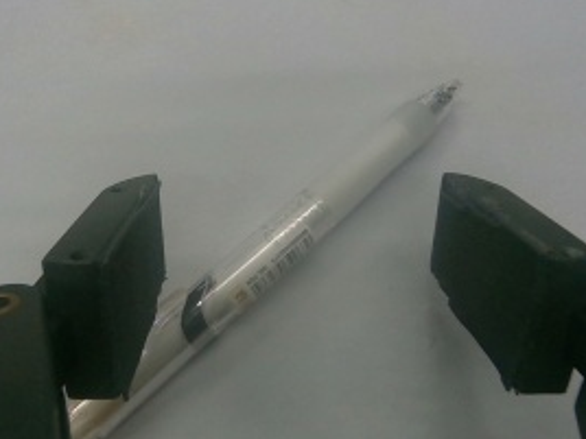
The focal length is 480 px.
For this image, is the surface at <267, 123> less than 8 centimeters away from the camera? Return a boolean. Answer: false
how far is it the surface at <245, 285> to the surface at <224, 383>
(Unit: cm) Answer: 2.2 centimeters
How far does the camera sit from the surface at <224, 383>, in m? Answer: 0.105 meters
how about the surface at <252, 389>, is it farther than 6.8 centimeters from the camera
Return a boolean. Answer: true
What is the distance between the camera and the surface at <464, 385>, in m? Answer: 0.104 meters
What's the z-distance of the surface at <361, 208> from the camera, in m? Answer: 0.124 meters
